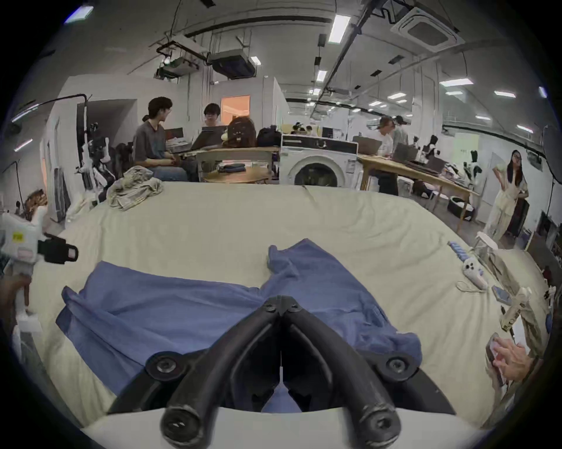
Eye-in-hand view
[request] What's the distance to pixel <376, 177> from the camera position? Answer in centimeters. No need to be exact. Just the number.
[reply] 186
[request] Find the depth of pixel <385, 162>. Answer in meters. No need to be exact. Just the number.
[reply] 1.14
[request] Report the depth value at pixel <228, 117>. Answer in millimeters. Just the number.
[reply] 5033
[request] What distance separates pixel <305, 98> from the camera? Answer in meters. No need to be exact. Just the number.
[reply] 5.86
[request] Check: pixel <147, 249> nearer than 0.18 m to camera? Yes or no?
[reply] No.
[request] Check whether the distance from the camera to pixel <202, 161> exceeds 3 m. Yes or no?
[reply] No.
